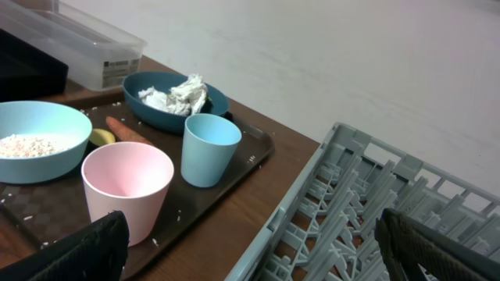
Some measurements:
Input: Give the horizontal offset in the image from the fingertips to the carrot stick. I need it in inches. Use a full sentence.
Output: Seen from the wrist camera, the carrot stick is offset from the fingertips by 6.9 inches to the left.
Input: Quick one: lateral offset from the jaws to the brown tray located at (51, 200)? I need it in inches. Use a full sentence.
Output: Lining my fingers up with the brown tray takes a sideways move of 8.2 inches to the left.
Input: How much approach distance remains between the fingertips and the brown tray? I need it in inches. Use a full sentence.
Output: In the gripper's forward direction, the gap from the tips to the brown tray measures 5.6 inches.
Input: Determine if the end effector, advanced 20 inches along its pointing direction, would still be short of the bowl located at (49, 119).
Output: no
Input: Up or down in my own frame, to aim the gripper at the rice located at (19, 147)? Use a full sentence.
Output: In the end effector's frame, the vertical direction toward the rice located at (19, 147) is down.
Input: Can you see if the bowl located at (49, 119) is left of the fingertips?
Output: yes
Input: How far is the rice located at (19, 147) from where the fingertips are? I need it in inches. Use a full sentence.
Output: Measured from the fingertips, the rice located at (19, 147) is 13.7 inches away.
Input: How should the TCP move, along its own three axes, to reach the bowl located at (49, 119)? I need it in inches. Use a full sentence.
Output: Using the gripper's own axes, the move from the fingertips to the bowl located at (49, 119) is 10.3 inches to the left, 1.7 inches down and 9.3 inches forward.
